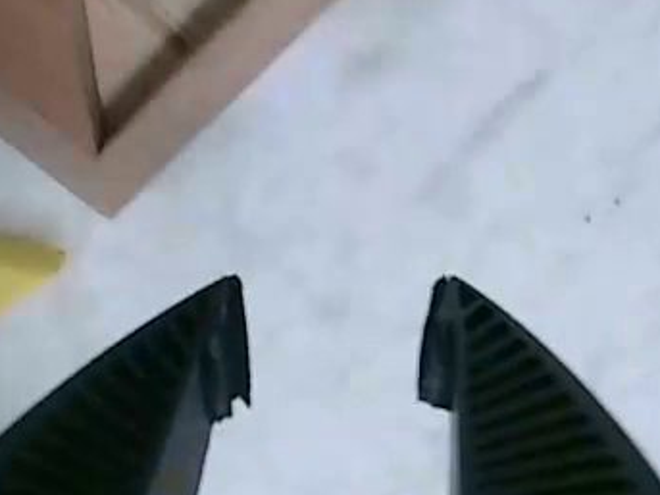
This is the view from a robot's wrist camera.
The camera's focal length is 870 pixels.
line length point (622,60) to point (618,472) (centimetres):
8
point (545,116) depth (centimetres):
15
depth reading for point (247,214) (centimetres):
17
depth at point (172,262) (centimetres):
18
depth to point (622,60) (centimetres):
15
